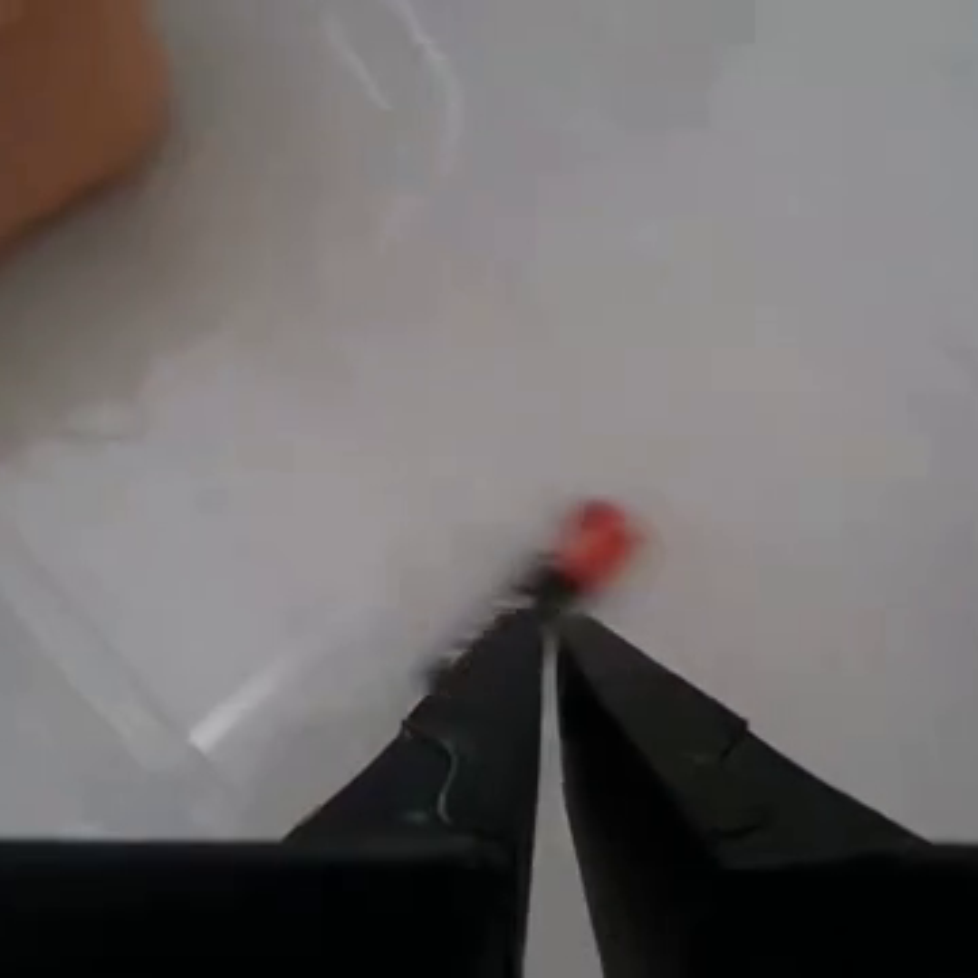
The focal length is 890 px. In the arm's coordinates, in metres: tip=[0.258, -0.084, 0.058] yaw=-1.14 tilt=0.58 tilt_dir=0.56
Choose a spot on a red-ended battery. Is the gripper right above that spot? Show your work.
Red-ended battery: pixel (574, 555)
Where the gripper would land: (539, 660)
Offset right in the picture ≈ 0.007 m
Offset up in the picture ≈ 0.020 m
Picture right, in the arm's axes = (cos(yaw), sin(yaw)) = (cos(-1.14), sin(-1.14)) = (0.418, -0.909)
Picture up, in the arm's axes = (-sin(yaw), cos(yaw)) = (0.909, 0.418)
Move = offset right * picture right + offset up * picture up = 0.007 * (0.418, -0.909) + 0.020 * (0.909, 0.418) = (0.021, 0.002) m
New position = tip + move = (0.258, -0.084) + (0.021, 0.002) = (0.279, -0.082) m
Length of the move = sqrt(0.021^2 + 0.002^2) = 0.021 m
Lined up (within 0.02 m)? 0.021 >= 0.02, so no
